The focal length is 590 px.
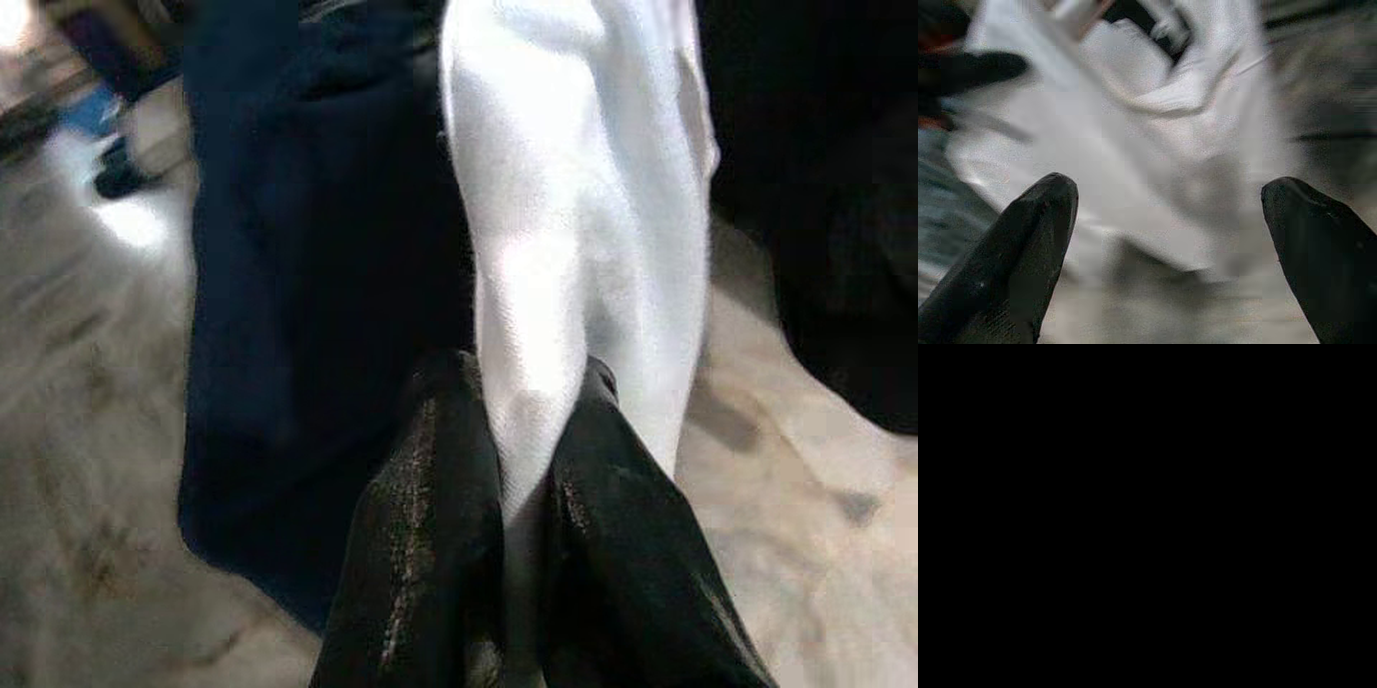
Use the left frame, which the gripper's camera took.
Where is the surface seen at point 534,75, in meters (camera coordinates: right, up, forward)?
(0.009, 0.037, 0.078)

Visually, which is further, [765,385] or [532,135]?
[765,385]

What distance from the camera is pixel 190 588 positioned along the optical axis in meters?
0.938

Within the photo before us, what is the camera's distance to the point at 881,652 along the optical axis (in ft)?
2.196

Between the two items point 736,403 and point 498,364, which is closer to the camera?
point 498,364

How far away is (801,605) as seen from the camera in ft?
2.350

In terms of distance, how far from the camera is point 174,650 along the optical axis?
2.906ft

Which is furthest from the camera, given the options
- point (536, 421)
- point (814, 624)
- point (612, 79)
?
point (814, 624)

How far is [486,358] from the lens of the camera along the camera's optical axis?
70mm

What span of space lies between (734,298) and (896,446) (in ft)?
1.058

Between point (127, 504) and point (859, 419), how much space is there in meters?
1.241

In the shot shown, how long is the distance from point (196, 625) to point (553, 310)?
1038 mm

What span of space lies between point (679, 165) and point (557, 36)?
40 millimetres

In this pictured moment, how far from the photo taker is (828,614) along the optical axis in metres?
0.703

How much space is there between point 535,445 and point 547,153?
36 mm

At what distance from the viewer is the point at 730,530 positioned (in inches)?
30.96

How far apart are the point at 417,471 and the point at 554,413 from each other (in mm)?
17

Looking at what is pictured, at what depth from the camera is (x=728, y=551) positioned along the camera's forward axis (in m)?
0.773

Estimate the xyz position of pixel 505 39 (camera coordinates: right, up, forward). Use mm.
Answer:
(5, 41, 76)

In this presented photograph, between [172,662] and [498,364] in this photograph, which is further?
[172,662]

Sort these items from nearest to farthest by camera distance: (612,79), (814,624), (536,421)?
(536,421)
(612,79)
(814,624)

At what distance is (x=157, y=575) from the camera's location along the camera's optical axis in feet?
3.177

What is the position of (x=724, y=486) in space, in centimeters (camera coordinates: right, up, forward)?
(37.4, -20.1, 82.3)
